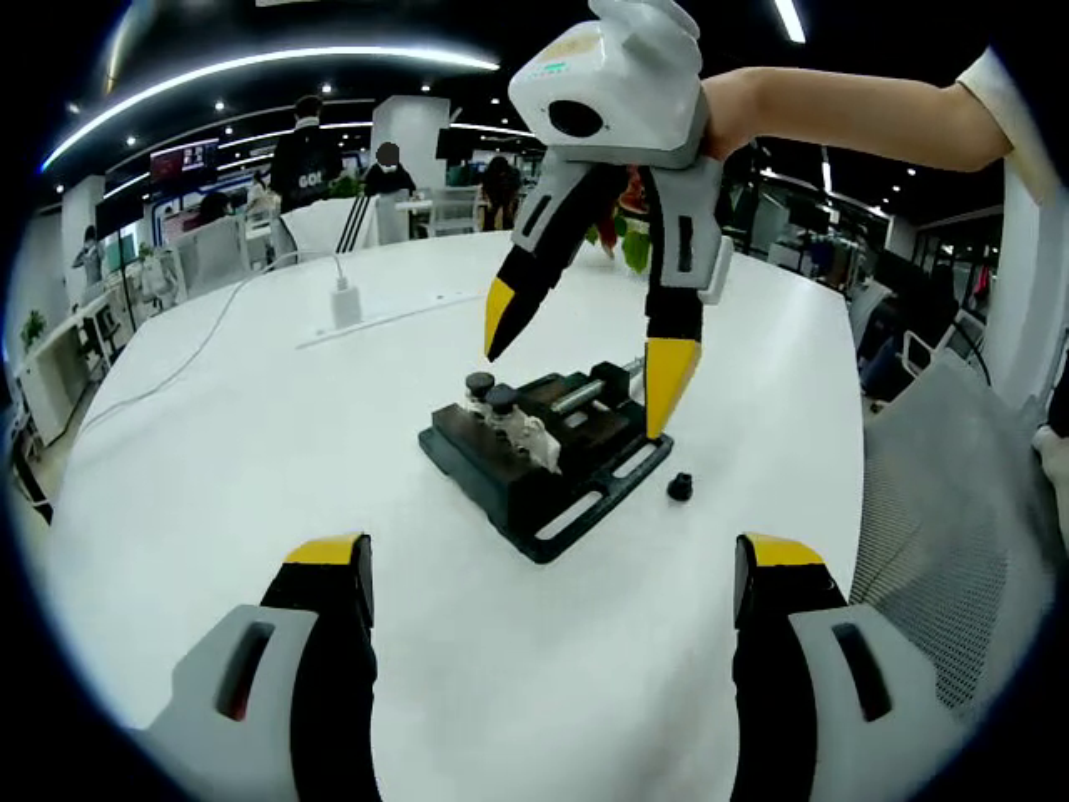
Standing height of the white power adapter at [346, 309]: 60 mm.
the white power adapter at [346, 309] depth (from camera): 403 mm.
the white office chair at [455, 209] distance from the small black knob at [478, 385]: 3382 mm.
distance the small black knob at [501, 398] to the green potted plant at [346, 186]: 3463 mm.
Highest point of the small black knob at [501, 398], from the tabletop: 65 mm.
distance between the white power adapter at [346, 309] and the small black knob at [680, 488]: 434 mm.
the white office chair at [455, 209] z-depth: 3001 mm.
